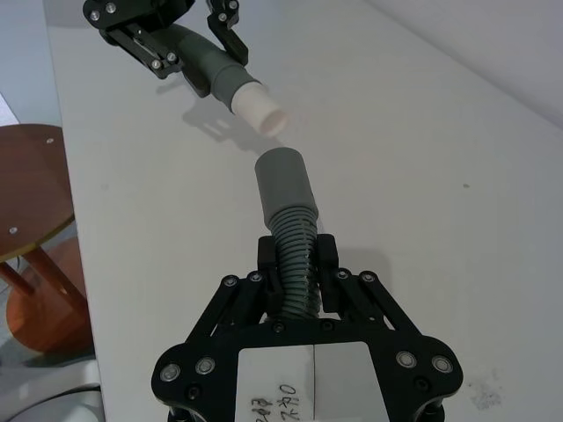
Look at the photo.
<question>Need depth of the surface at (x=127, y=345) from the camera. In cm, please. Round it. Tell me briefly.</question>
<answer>Its depth is about 23 cm.</answer>
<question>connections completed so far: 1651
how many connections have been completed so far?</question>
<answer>1651 connections</answer>
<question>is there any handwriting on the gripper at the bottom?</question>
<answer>yes, there's some dark handwriting on its white part.</answer>
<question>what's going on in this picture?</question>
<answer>two black robot grippers are each holding a grey tube piece over a pale surface, with the tube ends close to each other.</answer>
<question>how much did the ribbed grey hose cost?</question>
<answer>can't tell the price of the hose from a photo.</answer>
